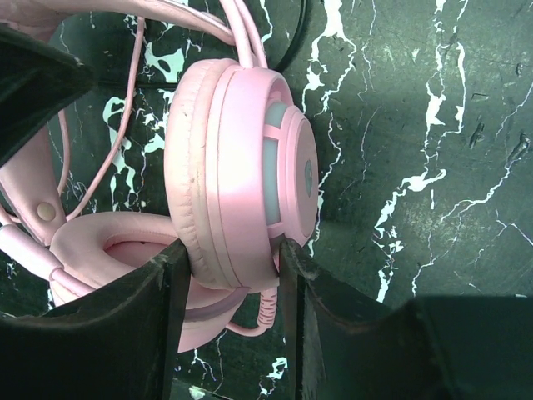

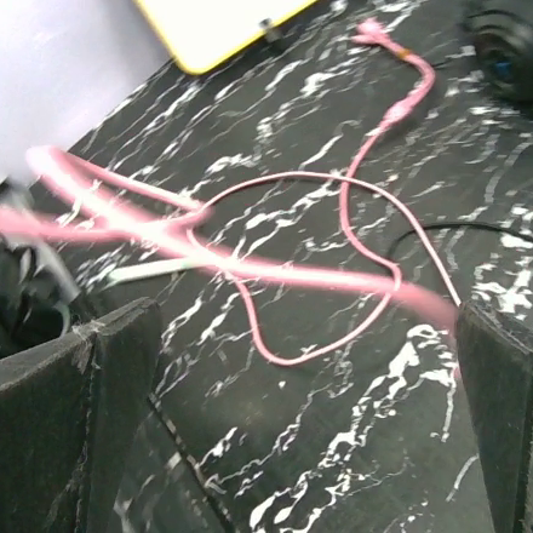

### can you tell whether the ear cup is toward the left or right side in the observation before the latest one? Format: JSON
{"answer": "left"}

